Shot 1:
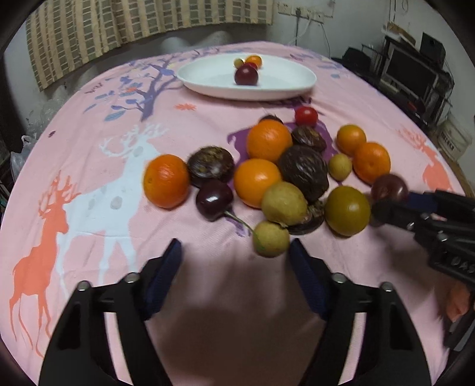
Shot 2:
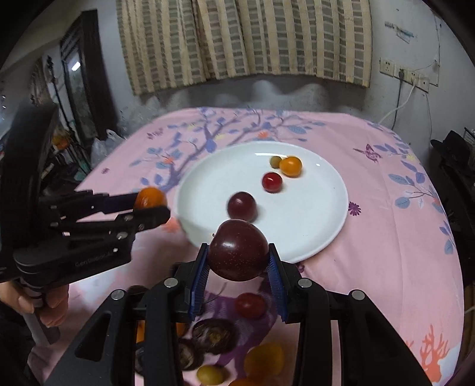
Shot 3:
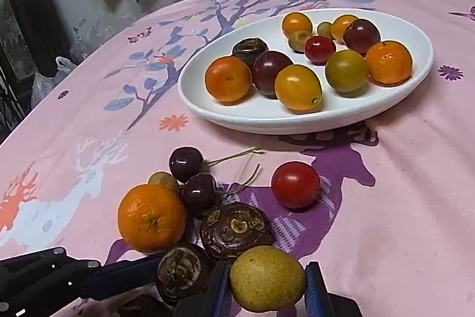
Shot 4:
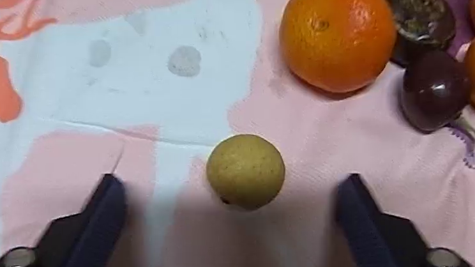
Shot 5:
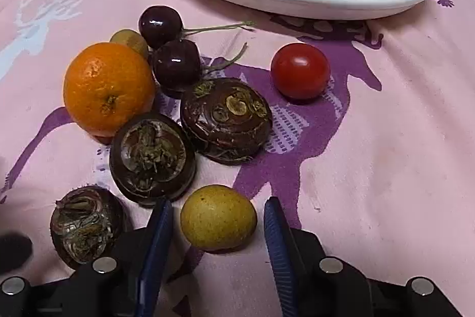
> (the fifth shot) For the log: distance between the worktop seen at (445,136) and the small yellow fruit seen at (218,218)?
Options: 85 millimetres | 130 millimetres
130 millimetres
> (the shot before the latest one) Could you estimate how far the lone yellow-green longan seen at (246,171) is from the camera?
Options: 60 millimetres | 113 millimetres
113 millimetres
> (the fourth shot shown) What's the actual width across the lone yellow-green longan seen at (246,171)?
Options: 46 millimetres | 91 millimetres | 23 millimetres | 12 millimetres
23 millimetres
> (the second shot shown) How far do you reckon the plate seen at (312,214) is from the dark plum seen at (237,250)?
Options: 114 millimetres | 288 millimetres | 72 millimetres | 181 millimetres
181 millimetres
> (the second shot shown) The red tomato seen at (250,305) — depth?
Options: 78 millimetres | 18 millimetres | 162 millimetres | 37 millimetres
162 millimetres
